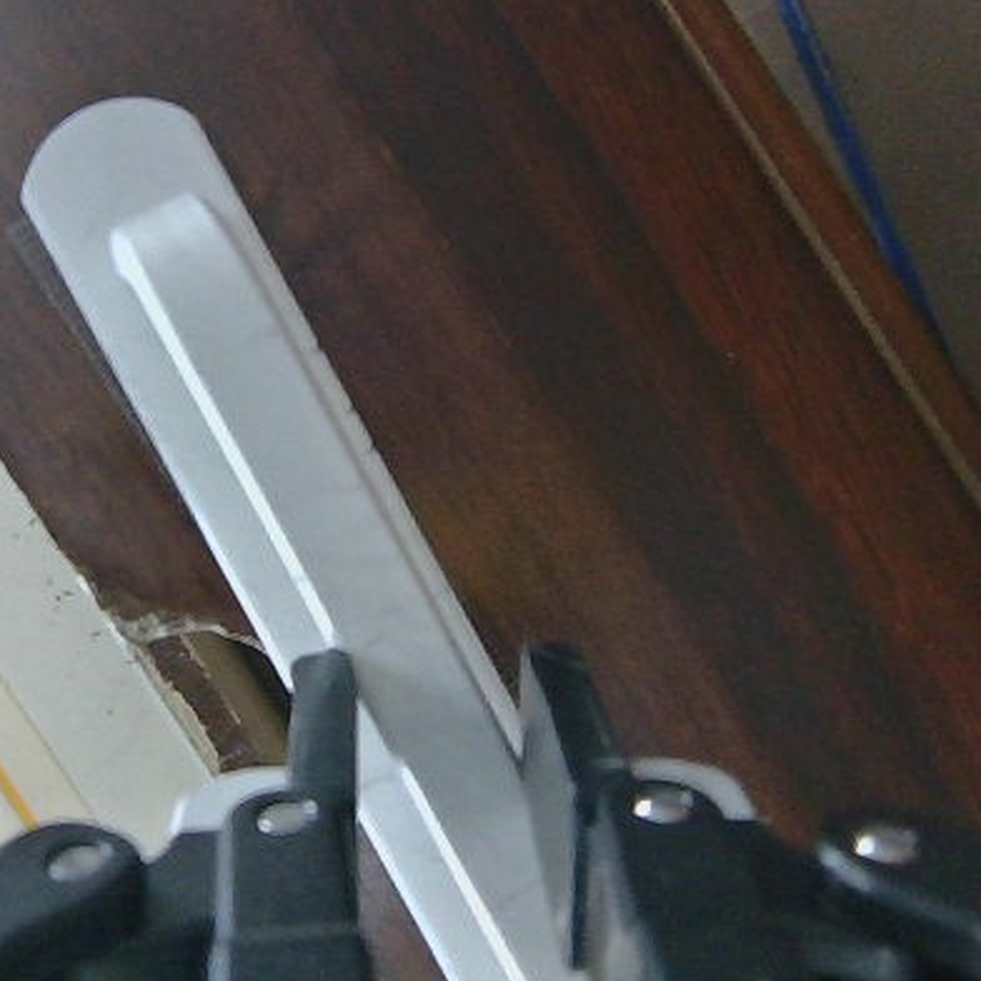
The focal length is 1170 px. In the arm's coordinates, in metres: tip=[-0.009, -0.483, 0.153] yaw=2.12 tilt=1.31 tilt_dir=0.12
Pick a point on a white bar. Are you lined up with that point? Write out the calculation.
White bar: pixel (264, 464)
Spot straight below the gripper: (444, 689)
Gap right in the image: about -0.037 m
Gap up in the image: about 0.014 m
Image right, in the arm's axes = (cos(yaw), sin(yaw)) = (cos(2.12), sin(2.12)) = (-0.522, 0.853)
Image up, in the arm's axes = (-sin(yaw), cos(yaw)) = (-0.853, -0.522)
Move = gap right * image right + gap up * image up = -0.037 * (-0.522, 0.853) + 0.014 * (-0.853, -0.522) = (0.007, -0.039) m
Goal = tip + move = (-0.009, -0.483) + (0.007, -0.039) = (-0.002, -0.522) m
Length of the move = sqrt(0.007^2 + (-0.039)^2) = 0.040 m
Lined up (within 0.02 m)? 0.040 >= 0.02, so no
